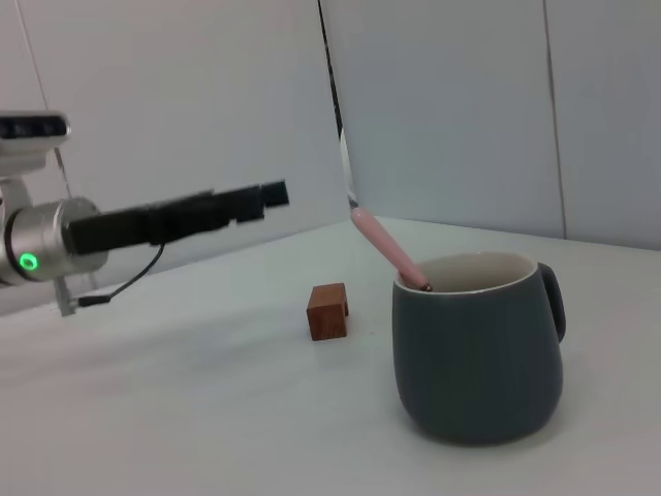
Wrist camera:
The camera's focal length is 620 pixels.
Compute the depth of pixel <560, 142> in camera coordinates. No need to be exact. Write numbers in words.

sixty-eight centimetres

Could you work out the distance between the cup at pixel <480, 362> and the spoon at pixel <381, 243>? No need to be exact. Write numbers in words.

nine centimetres

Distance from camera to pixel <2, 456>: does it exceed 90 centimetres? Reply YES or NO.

NO

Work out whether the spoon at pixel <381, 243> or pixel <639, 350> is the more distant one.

pixel <639, 350>

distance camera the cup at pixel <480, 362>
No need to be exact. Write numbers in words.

thirty-two centimetres

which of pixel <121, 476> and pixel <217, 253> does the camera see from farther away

pixel <217, 253>

